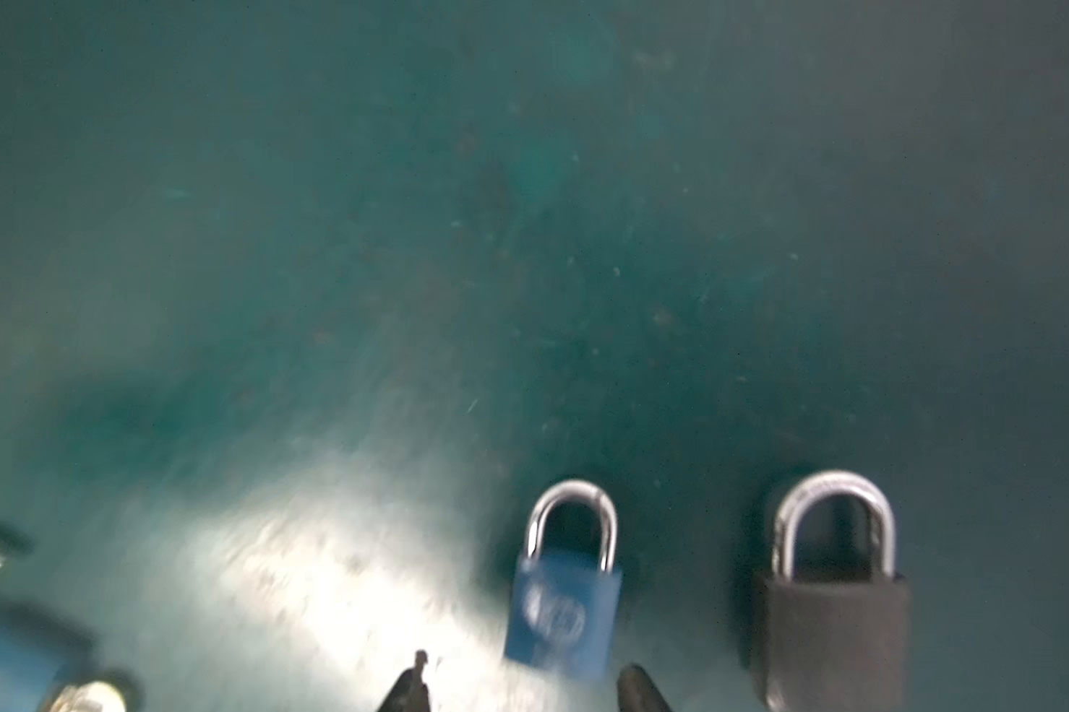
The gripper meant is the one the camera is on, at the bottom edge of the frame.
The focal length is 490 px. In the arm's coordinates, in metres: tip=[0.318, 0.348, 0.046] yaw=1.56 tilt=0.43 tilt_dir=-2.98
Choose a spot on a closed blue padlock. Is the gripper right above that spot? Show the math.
Closed blue padlock: at (563, 611)
Spot straight below the gripper: (524, 646)
Error right in the image ≈ 0.009 m
Error up in the image ≈ 0.008 m
Image right, in the arm's axes = (cos(yaw), sin(yaw)) = (cos(1.56), sin(1.56)) = (0.011, 1.000)
Image up, in the arm's axes = (-sin(yaw), cos(yaw)) = (-1.000, 0.011)
Move = error right · image right + error up · image up = 0.009 · (0.011, 1.000) + 0.008 · (-1.000, 0.011) = (-0.008, 0.009) m
Target = tip + move = (0.318, 0.348) + (-0.008, 0.009) = (0.310, 0.357) m
Distance to move = √((-0.008)² + 0.009²) = 0.012 m
Lined up (within 0.02 m)? 0.012 < 0.02, so yes
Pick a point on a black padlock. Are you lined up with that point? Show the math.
Black padlock: at (830, 645)
Spot straight below the gripper: (524, 646)
Error right in the image ≈ 0.068 m
Error up in the image ≈ 0.002 m
Image right, in the arm's axes = (cos(yaw), sin(yaw)) = (cos(1.56), sin(1.56)) = (0.011, 1.000)
Image up, in the arm's axes = (-sin(yaw), cos(yaw)) = (-1.000, 0.011)
Move = error right · image right + error up · image up = 0.068 · (0.011, 1.000) + 0.002 · (-1.000, 0.011) = (-0.001, 0.068) m
Target = tip + move = (0.318, 0.348) + (-0.001, 0.068) = (0.317, 0.416) m
Distance to move = √((-0.001)² + 0.068²) = 0.068 m
Lined up (within 0.02 m)? 0.068 ≥ 0.02, so no
